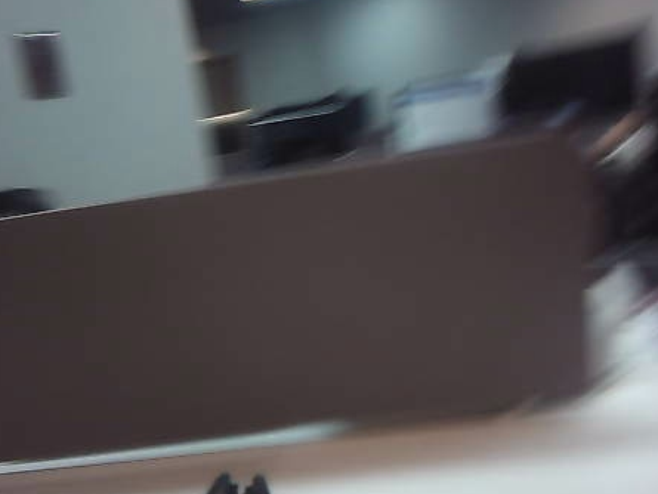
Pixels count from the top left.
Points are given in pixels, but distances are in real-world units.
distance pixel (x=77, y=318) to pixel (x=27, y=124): 1.93 meters
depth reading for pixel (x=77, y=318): 0.84 meters
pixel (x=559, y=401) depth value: 0.85 meters
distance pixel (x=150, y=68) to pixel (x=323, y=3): 3.34 meters
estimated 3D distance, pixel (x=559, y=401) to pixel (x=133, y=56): 2.25 meters
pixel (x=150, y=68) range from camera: 2.64 meters
